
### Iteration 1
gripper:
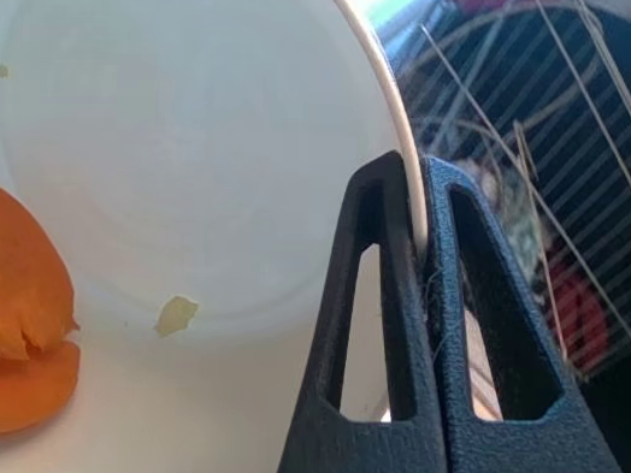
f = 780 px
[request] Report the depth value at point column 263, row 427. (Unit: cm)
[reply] Roughly 17.1 cm.

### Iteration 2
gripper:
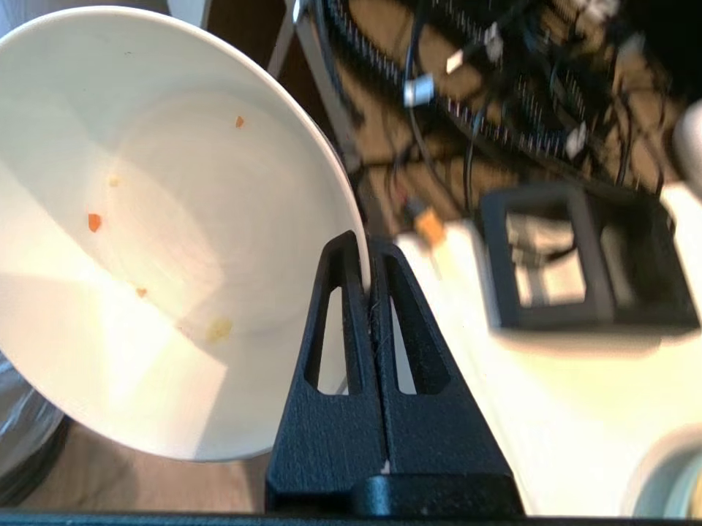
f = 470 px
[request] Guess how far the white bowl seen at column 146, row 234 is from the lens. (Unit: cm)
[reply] Roughly 17.2 cm.
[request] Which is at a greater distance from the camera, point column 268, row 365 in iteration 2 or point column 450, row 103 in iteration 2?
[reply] Point column 450, row 103 in iteration 2.

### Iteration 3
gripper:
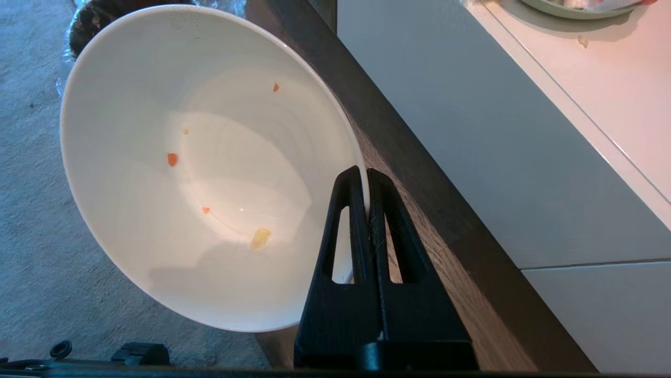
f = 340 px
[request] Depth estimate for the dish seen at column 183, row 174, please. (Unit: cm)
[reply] Roughly 17.6 cm.
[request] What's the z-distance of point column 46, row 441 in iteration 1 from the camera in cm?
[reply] Roughly 17.6 cm.

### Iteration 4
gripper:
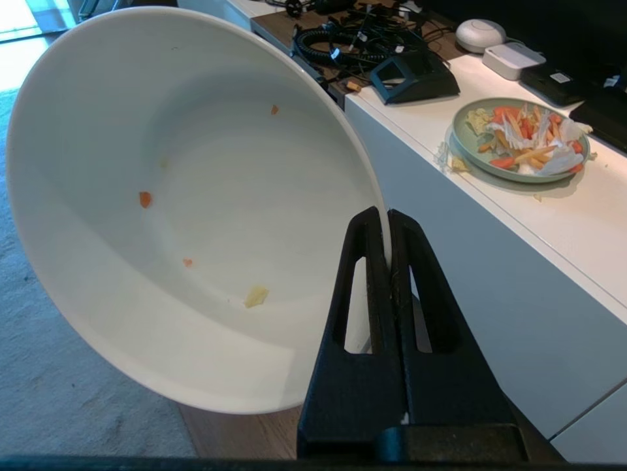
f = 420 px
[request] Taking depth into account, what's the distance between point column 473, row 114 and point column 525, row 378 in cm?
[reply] Roughly 41.9 cm.
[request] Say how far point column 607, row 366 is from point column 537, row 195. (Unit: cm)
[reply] Roughly 22.9 cm.

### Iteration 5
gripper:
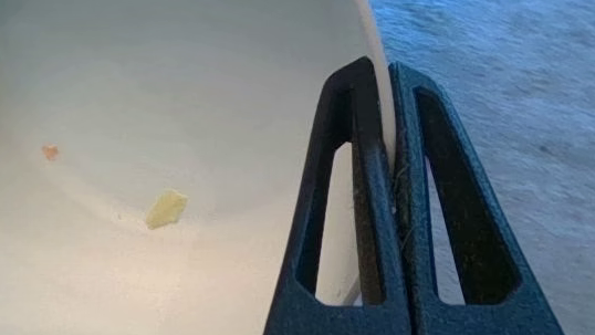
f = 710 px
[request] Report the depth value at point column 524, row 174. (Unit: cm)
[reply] Roughly 100.5 cm.
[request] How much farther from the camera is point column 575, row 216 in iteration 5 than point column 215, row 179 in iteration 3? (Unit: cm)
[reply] 78.4 cm.
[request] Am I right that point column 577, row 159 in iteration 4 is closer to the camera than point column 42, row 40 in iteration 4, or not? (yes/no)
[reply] Yes.

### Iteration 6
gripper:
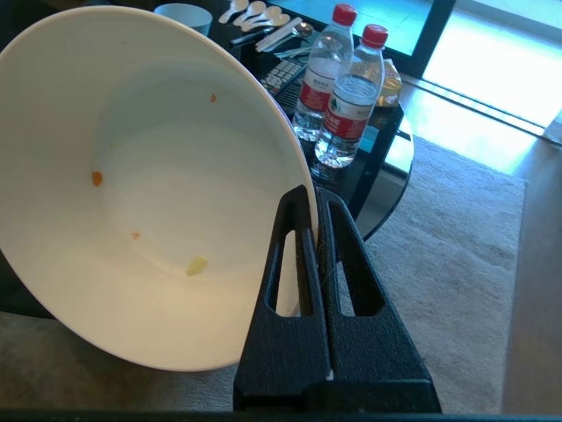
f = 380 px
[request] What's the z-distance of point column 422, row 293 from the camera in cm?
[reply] Roughly 101.6 cm.
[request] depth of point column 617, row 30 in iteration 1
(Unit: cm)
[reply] Roughly 86.1 cm.
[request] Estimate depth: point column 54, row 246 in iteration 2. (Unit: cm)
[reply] Roughly 15.6 cm.
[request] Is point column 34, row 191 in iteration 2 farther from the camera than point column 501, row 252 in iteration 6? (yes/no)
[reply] No.
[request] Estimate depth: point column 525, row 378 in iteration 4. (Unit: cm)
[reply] Roughly 61.3 cm.
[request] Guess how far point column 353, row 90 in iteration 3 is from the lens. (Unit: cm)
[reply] Roughly 82.0 cm.
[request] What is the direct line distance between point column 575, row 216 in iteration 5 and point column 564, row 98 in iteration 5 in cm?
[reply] Roughly 21.9 cm.
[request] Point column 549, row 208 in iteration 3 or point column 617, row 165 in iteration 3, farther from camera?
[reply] Point column 549, row 208 in iteration 3.
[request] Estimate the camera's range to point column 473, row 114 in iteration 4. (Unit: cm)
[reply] Roughly 65.6 cm.
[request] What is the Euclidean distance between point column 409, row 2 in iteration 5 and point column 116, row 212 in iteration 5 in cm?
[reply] Roughly 111.2 cm.
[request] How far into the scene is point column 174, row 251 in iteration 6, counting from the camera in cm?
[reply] Roughly 17.5 cm.
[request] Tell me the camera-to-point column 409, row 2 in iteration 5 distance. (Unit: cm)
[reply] Roughly 122.4 cm.
